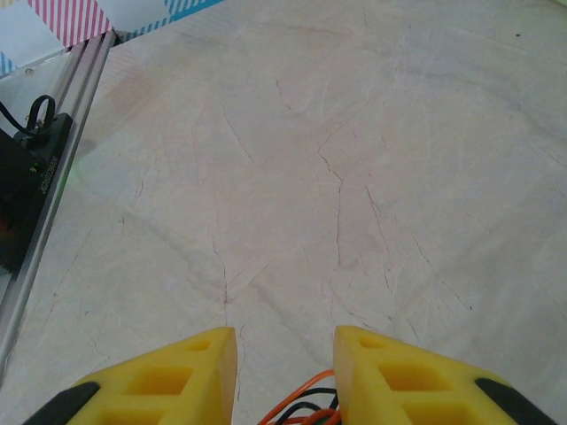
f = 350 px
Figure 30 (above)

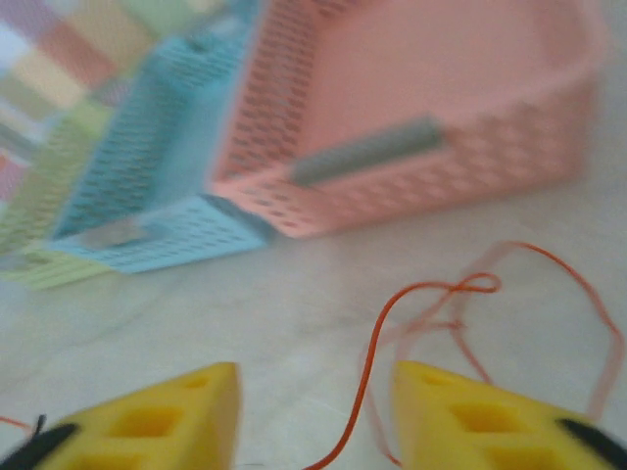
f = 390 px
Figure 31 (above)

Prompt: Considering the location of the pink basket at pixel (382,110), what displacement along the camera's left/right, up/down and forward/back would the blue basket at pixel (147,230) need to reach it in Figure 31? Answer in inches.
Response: right: 7.0, up: 3.9 and forward: 1.2

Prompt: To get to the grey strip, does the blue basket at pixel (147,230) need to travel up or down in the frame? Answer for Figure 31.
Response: up

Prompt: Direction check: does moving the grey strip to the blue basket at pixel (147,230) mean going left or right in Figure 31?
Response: left

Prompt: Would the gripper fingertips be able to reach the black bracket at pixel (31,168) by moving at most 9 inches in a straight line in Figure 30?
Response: No

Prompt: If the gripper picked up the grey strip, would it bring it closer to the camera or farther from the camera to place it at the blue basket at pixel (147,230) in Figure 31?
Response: farther

